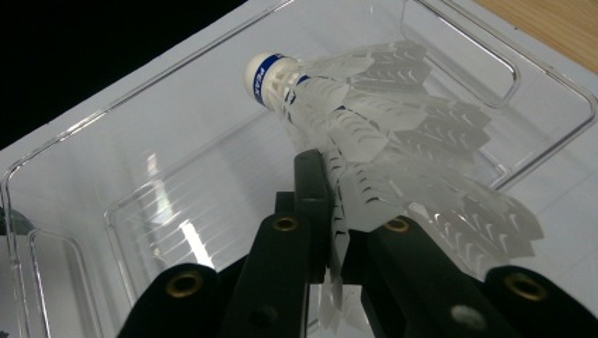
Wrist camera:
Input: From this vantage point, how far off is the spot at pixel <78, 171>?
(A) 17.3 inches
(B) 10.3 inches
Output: (B)
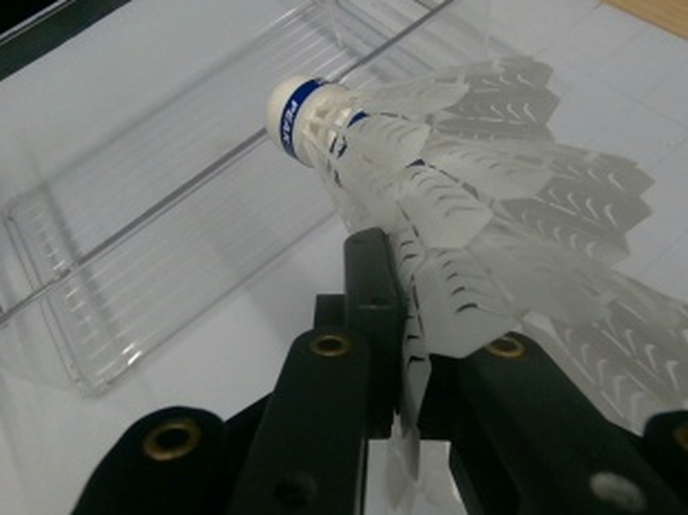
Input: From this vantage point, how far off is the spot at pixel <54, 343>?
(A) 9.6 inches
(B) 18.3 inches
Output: (A)
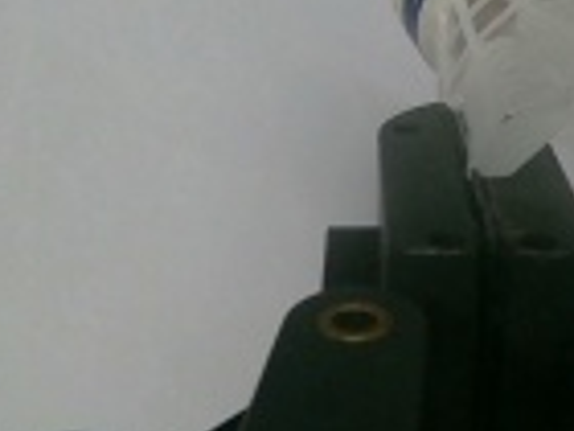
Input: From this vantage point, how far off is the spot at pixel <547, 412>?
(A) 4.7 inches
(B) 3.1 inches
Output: (B)
